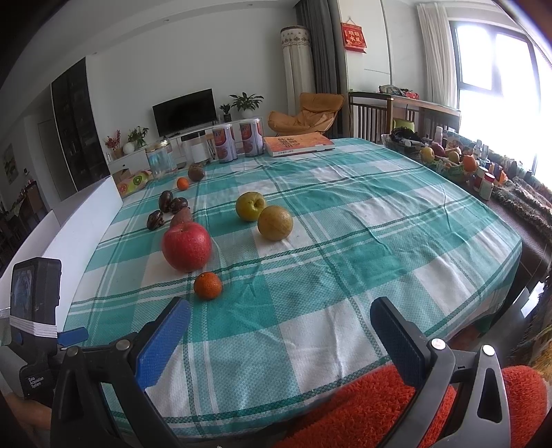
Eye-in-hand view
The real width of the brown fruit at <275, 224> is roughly 48 millimetres.
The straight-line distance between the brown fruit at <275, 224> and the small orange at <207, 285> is 116 millimetres.
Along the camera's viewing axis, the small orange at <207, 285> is 219 millimetres out.
